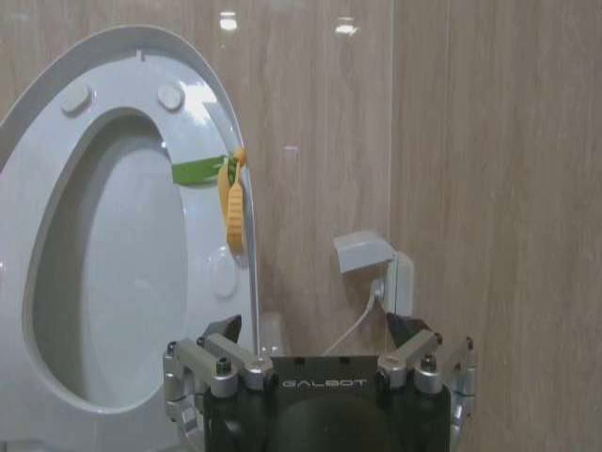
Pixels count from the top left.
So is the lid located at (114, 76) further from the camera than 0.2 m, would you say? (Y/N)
Y
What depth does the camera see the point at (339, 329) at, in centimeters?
approx. 74.0 cm
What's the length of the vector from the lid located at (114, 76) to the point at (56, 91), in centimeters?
approx. 9.3 cm
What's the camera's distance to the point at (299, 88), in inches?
approx. 28.5 in
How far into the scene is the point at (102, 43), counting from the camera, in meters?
approx. 0.471 m
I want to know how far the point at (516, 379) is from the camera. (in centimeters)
approx. 38.5 cm
